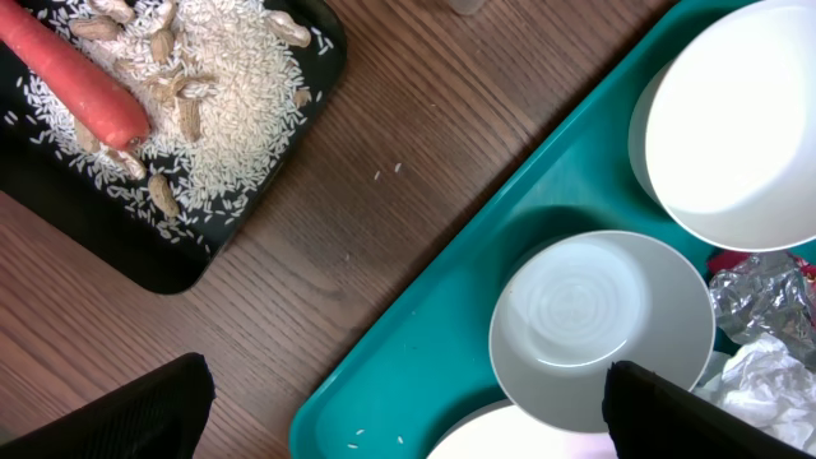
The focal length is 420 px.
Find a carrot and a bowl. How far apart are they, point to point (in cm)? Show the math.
Carrot: at (100, 102), depth: about 22.5 cm
Bowl: at (604, 304), depth: about 26.3 cm
Gap across the image: about 31.7 cm
Depth gap = 26.3 - 22.5 = 3.8 cm
Total distance = sqrt(gap across the image^2 + depth gap^2) = sqrt(31.7^2 + 3.8^2) = 31.9 cm
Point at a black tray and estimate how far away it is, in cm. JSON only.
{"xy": [162, 265], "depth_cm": 26.1}
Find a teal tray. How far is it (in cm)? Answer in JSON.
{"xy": [412, 380], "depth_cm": 28.5}
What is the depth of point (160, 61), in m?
0.236
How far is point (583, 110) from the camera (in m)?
0.227
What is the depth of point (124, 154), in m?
0.252
